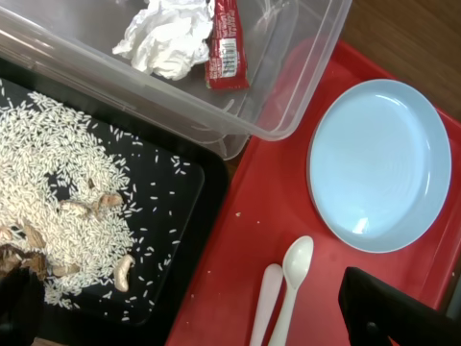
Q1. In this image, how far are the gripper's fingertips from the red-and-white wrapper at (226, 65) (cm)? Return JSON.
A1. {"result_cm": 22.8}

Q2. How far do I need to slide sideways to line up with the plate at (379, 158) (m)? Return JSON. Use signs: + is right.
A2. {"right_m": 0.215}

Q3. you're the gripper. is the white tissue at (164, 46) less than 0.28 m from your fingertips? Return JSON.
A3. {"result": true}

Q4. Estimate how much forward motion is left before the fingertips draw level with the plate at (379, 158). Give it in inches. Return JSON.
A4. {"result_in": 10.0}

